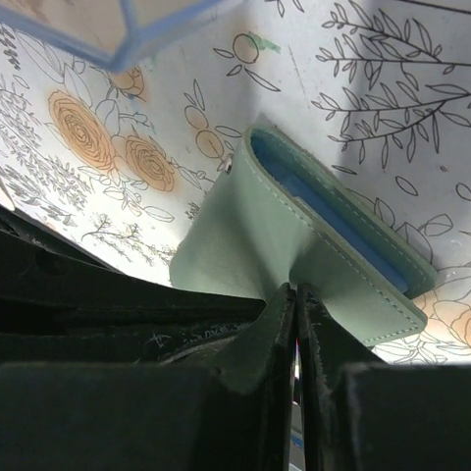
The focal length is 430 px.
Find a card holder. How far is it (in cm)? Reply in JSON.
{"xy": [285, 230], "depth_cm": 13.1}
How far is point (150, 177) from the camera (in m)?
0.18
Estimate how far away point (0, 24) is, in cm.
16.9
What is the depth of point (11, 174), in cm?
27.3
